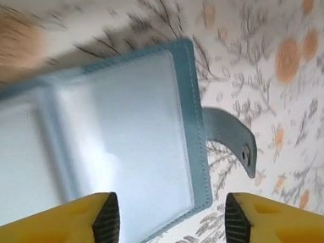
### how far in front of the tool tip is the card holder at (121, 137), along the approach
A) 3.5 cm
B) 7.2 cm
B

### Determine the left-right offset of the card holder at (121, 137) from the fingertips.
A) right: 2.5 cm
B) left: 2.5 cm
B

